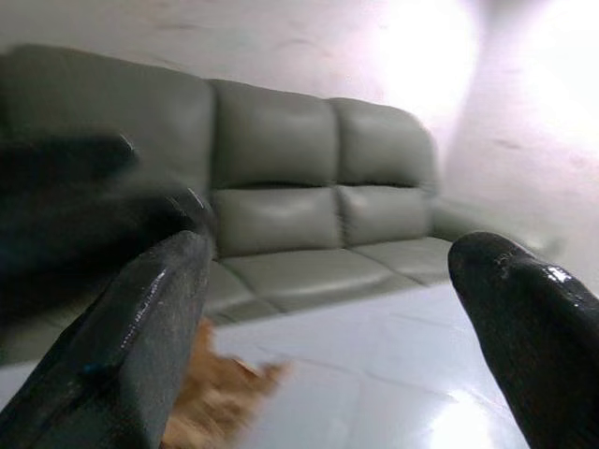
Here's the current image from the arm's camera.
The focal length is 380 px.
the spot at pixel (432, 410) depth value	0.310 m
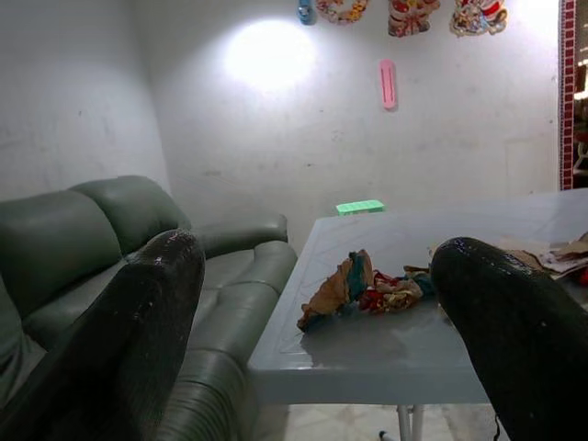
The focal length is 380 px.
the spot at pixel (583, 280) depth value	0.506 m
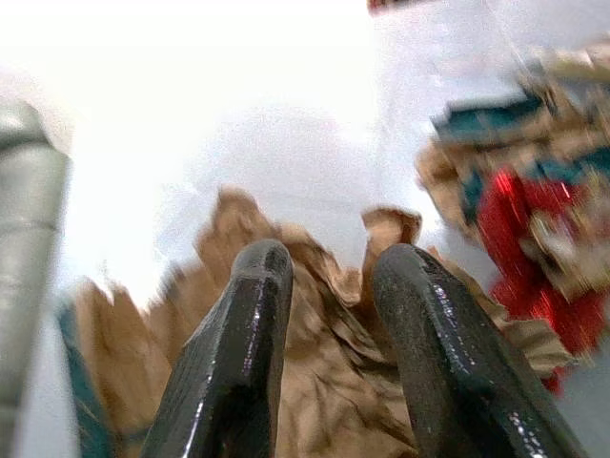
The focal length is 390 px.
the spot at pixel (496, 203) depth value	0.138 m
